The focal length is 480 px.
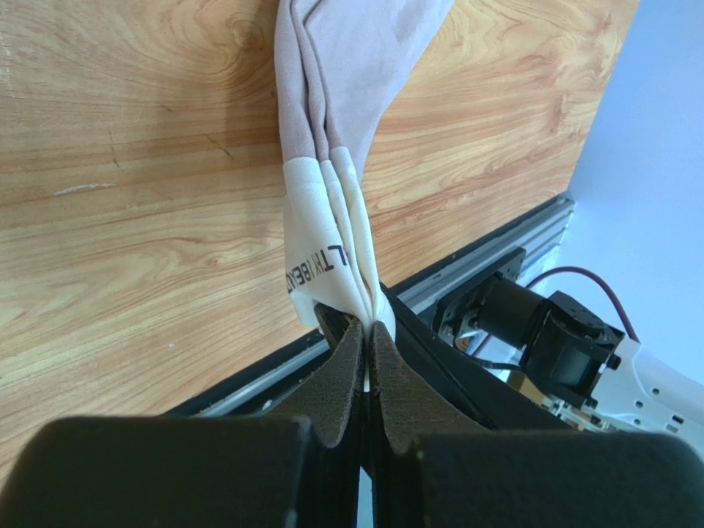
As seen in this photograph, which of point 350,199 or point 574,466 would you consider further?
point 350,199

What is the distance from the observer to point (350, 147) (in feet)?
0.772

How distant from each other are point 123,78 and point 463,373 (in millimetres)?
152

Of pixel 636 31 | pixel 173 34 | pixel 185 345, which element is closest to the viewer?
pixel 173 34

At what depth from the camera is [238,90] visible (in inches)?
7.20

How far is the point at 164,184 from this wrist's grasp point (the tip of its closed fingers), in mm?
92

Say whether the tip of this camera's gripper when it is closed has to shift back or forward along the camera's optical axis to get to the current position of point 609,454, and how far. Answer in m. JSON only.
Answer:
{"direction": "back", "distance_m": 0.117}

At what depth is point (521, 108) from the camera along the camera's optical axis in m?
0.401

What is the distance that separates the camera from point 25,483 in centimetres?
3.2

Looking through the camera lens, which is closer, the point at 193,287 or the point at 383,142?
the point at 193,287

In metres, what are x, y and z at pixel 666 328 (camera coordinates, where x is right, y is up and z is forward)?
(0.479, -0.099, 0.701)

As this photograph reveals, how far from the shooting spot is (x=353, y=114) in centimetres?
22.9

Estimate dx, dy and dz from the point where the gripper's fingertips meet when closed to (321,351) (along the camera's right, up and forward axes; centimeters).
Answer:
(-2.5, -3.8, 17.2)

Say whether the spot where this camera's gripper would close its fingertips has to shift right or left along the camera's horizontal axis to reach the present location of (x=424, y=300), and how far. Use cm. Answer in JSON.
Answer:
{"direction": "right", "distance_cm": 5.8}

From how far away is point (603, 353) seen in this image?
0.412 metres

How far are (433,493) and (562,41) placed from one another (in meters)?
0.469

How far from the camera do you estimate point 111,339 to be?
18.8 cm

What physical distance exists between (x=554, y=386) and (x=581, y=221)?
0.375 m

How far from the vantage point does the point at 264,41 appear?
0.182 meters

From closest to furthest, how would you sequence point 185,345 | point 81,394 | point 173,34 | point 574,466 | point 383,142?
point 574,466 → point 173,34 → point 81,394 → point 185,345 → point 383,142

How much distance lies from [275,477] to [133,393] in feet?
0.667

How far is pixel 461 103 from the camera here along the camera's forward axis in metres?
0.319

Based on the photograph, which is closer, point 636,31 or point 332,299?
point 332,299

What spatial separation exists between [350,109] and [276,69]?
2.18 inches

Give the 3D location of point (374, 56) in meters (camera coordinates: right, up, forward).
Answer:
(0.011, 0.098, 0.225)

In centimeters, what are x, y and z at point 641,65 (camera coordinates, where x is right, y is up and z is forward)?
(37.7, 25.9, 60.3)

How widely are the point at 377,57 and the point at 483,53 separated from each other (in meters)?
0.121
